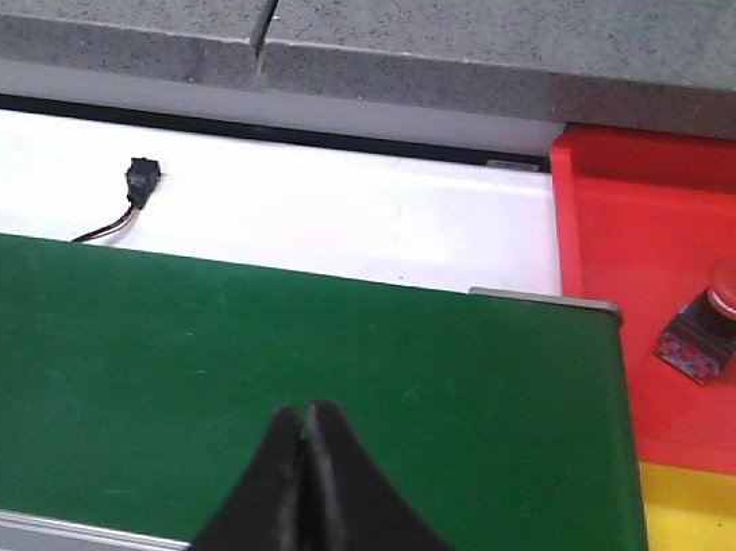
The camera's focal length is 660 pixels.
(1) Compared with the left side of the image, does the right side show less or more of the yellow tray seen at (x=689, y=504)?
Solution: more
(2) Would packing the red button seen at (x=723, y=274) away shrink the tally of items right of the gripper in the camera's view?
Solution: yes
